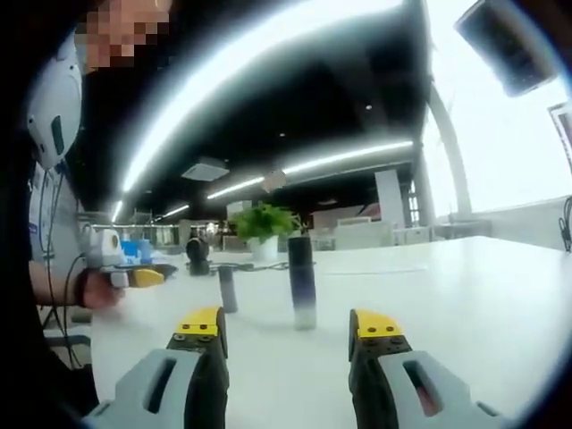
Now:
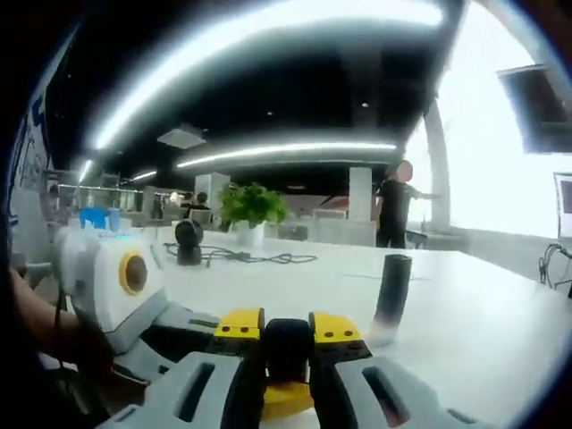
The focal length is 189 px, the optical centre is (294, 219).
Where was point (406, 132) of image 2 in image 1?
[417, 125]
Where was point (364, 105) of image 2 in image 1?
[368, 107]
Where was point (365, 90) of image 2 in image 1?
[363, 93]
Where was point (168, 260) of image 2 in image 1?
[183, 273]
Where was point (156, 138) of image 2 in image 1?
[181, 175]
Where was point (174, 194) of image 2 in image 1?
[211, 225]
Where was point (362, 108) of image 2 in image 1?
[367, 111]
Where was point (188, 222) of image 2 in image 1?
[195, 240]
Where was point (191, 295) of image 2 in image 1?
[186, 291]
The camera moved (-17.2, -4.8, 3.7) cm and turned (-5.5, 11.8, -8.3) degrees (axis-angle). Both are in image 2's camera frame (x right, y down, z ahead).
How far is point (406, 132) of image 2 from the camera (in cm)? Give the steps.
Match in image 1: (417, 125)
Lens distortion: too large to triangulate
Depth by eye ≈ 285.1 cm
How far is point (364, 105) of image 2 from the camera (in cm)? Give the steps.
Match in image 1: (368, 107)
Lens distortion: too large to triangulate
Depth by eye ≈ 233.0 cm
